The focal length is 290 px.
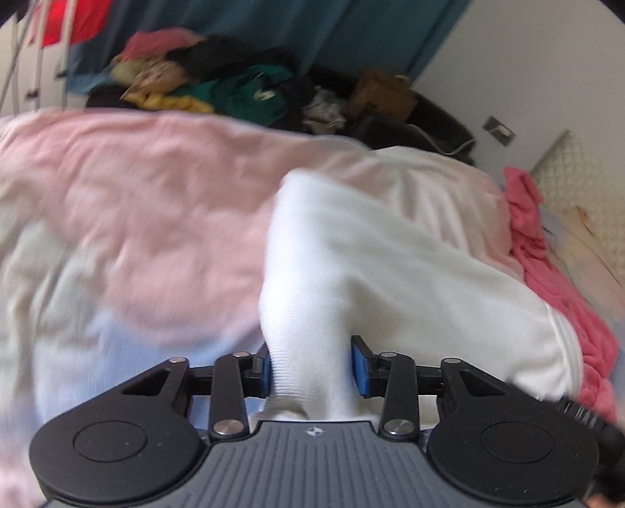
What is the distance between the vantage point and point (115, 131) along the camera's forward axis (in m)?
0.232

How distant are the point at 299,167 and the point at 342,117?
1.000 m

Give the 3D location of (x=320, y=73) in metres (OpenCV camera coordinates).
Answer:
(0.021, -0.965, 1.178)

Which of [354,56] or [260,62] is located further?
[354,56]

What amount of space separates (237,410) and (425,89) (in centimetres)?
183.4

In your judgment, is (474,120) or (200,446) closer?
(200,446)

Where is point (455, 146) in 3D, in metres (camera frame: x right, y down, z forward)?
(0.618, -0.560, 1.103)

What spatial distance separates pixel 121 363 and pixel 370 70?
4.605 ft

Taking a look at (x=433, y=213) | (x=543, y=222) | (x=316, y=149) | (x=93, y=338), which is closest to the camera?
(x=93, y=338)

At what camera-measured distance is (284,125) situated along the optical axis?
818 mm

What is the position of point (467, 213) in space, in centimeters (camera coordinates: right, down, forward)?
(26.2, -10.1, 44.8)

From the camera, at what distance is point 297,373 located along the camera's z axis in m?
0.116

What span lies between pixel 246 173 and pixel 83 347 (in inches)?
8.80

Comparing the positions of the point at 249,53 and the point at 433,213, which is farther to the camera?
the point at 249,53

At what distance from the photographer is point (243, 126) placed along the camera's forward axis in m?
0.307

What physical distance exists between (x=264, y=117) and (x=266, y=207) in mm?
647

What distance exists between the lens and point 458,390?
2.87 inches

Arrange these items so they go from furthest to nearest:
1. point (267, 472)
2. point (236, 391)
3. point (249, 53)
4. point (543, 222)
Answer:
point (249, 53) → point (543, 222) → point (236, 391) → point (267, 472)

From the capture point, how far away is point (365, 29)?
1062 mm

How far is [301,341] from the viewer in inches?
4.95

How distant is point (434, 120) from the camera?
119.5cm

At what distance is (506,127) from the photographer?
1025mm

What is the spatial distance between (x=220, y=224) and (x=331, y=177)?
15.1 centimetres
